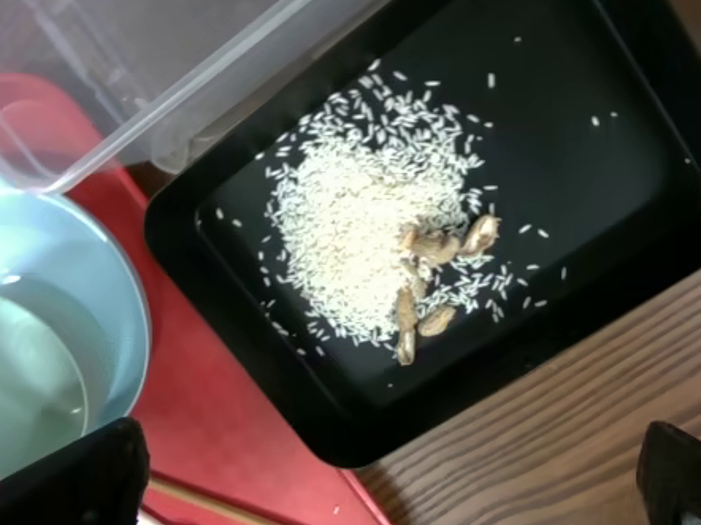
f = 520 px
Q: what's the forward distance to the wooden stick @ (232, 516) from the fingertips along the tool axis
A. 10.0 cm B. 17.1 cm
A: B
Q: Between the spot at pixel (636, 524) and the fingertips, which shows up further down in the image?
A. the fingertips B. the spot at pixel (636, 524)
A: B
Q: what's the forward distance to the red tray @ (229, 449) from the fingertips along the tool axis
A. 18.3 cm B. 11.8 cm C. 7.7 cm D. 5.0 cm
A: A
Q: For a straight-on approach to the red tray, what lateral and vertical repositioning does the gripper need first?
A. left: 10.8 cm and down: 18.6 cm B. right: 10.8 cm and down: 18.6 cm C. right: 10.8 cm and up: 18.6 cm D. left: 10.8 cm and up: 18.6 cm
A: A
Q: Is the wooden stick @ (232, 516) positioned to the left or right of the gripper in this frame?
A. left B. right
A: A
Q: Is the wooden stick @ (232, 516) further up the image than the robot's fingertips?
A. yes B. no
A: B
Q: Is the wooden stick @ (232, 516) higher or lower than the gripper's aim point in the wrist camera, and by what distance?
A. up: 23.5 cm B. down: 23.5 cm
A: B
